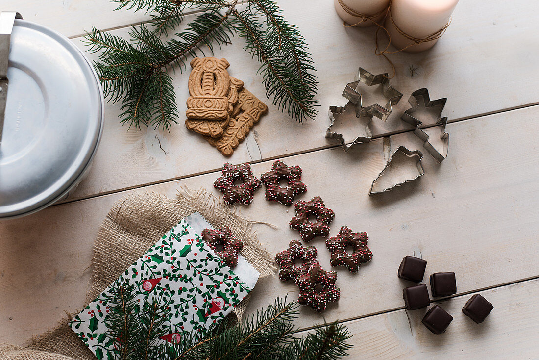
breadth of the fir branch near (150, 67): 0.142 metres
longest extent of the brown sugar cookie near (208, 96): 0.077 metres
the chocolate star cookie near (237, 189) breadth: 0.043 metres
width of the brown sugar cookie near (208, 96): 0.042 metres
